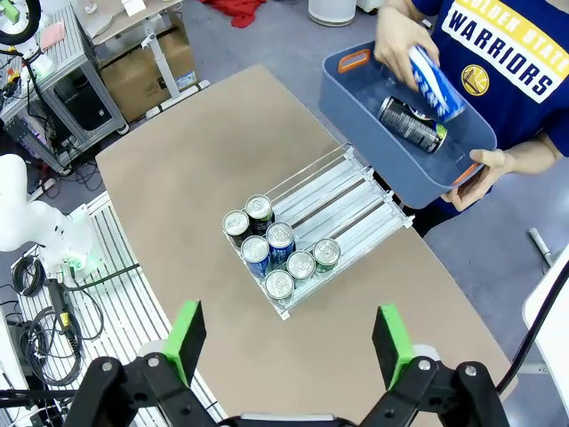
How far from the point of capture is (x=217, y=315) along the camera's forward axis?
2.218ft

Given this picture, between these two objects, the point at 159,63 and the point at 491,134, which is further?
the point at 159,63

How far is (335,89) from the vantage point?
486 mm

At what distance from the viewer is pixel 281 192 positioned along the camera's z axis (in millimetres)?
778

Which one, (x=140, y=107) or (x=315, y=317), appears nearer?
(x=315, y=317)

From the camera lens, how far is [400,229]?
28.95 inches

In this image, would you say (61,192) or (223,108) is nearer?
(223,108)

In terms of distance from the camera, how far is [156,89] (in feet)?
6.127

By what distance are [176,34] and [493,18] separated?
1955 millimetres

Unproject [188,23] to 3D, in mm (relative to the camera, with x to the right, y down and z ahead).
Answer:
(-847, -1752, 2380)

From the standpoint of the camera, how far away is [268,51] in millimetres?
2170

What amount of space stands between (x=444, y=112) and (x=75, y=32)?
6.465 ft

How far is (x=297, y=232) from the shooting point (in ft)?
2.406

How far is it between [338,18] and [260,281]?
2325 mm

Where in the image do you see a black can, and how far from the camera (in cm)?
[409,124], 48.6 cm

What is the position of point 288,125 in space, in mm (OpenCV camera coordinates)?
(13, -262, 853)

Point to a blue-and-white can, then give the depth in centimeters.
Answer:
(435, 82), 43.5 centimeters

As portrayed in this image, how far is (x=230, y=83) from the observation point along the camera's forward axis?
920 millimetres

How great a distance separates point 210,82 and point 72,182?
1.181 metres
